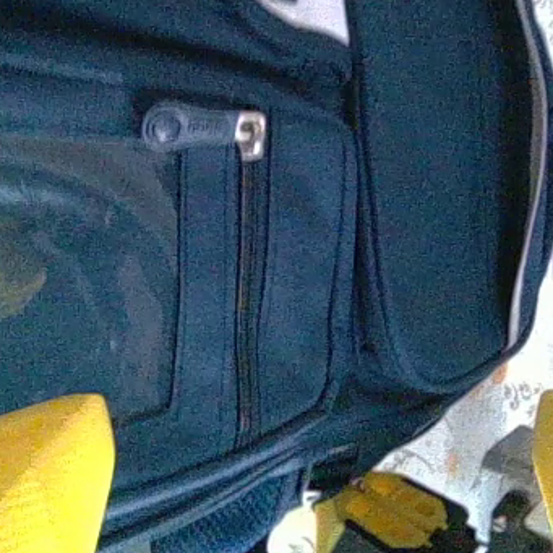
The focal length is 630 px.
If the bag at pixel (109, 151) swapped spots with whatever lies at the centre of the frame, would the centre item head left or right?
Left.

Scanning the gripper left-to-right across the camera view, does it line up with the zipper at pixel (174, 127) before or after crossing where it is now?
Before.

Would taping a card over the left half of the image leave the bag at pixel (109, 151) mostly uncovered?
No.

